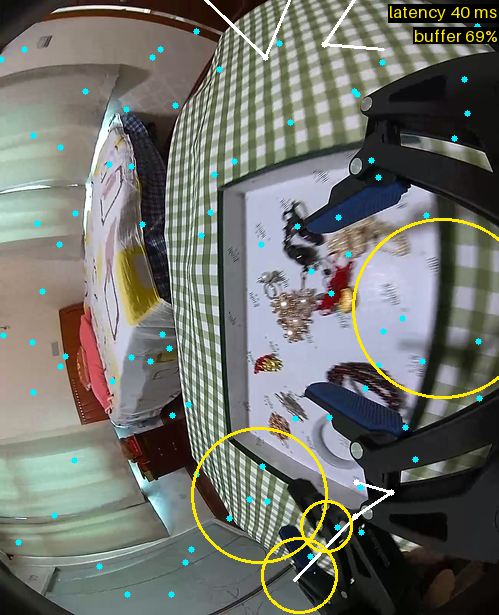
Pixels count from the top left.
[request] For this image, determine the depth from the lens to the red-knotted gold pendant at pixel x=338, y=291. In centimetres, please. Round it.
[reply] approximately 18 centimeters
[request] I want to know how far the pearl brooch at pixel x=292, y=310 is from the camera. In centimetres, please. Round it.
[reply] approximately 23 centimeters
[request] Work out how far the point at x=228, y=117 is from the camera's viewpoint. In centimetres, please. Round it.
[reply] approximately 26 centimeters
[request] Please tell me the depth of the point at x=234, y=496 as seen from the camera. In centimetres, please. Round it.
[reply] approximately 41 centimeters
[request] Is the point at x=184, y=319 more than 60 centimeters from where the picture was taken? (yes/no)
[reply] no
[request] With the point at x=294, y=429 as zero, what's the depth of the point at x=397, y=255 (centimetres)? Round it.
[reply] approximately -10 centimeters
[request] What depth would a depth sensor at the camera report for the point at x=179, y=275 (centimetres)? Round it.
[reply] approximately 44 centimeters
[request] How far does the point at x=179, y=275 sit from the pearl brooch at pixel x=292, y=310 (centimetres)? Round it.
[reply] approximately 28 centimeters
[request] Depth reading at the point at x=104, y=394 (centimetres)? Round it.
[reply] approximately 166 centimeters
